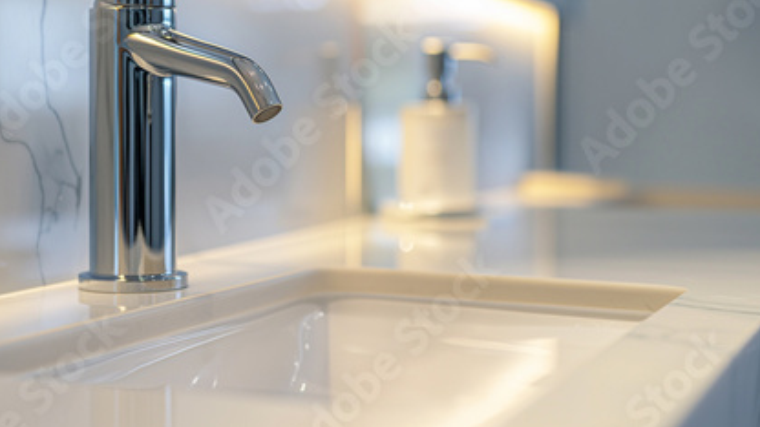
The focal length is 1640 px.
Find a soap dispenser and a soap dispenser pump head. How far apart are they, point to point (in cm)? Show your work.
Soap dispenser: pixel (441, 137), depth ≈ 144.1 cm
Soap dispenser pump head: pixel (448, 64), depth ≈ 146.3 cm
Difference in the image plane ≈ 6.6 cm
Depth difference = 146.3 - 144.1 = 2.2 cm
Distance = sqrt(difference in the image plane^2 + depth difference^2) = sqrt(6.6^2 + 2.2^2) = 7.0 cm
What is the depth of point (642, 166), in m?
1.877
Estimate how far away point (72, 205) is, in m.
1.097
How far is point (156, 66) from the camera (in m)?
1.023
